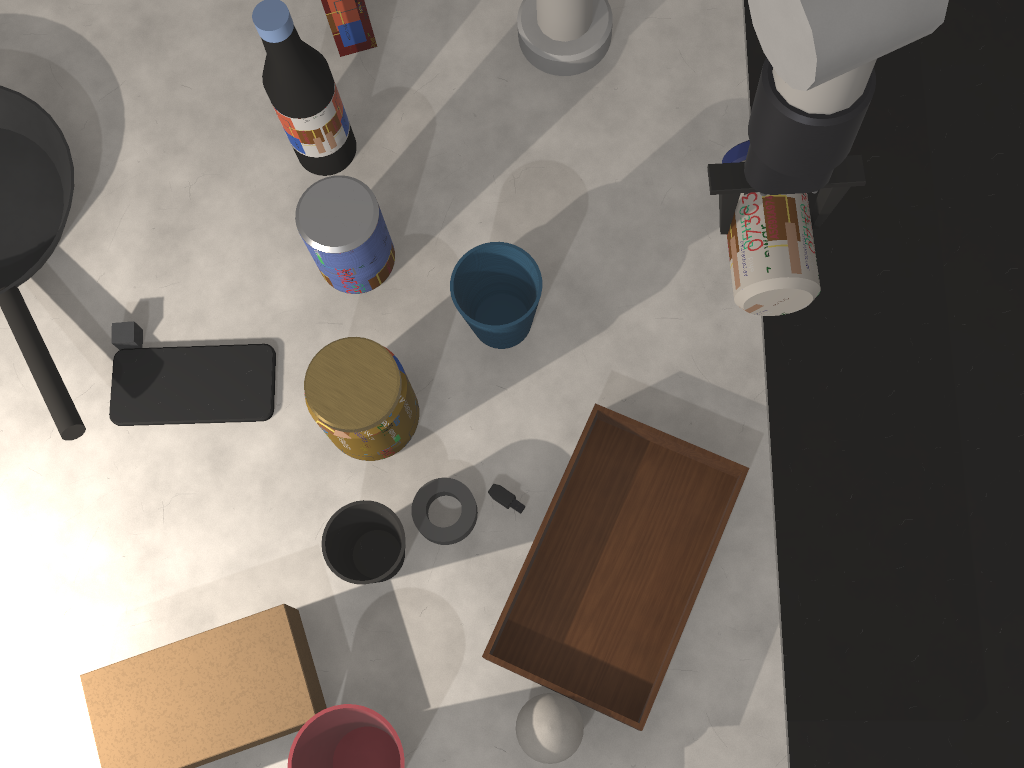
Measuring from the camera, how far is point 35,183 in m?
1.187

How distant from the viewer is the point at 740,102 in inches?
46.42

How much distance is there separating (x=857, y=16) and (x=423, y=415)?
600mm

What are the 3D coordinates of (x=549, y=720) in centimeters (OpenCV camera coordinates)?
(3.0, 27.3, 97.2)

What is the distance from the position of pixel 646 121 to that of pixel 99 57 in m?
0.562

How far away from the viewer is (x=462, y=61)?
1206 mm

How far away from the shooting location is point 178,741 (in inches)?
38.60

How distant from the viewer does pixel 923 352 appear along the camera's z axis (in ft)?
5.957

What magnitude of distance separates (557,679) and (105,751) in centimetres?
37.8

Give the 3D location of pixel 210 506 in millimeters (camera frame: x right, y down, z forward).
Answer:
(-275, 112, 1092)

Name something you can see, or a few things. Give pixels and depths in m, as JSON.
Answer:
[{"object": "can", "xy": [346, 234], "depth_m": 1.040}]

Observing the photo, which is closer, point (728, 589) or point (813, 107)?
point (813, 107)

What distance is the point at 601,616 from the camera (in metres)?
1.045

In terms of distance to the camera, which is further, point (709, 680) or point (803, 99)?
point (709, 680)

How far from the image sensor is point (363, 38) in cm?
119.4

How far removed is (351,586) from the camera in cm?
106.6

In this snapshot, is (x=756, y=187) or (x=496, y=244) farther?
(x=496, y=244)

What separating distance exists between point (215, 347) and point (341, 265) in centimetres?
15.6
